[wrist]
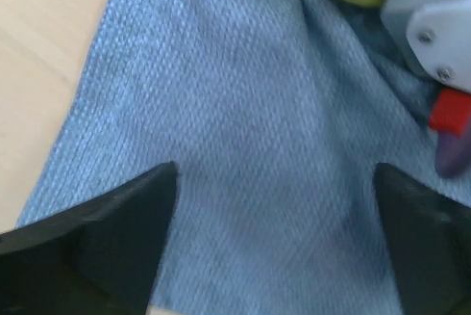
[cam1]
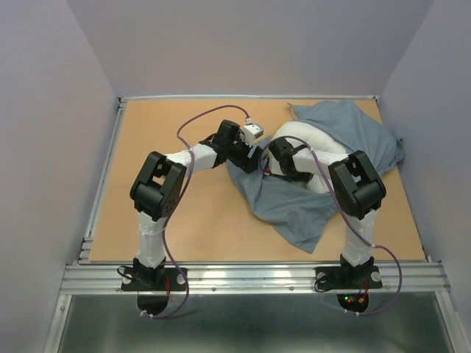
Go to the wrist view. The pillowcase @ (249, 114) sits 3 cm from the gripper's fingertips.
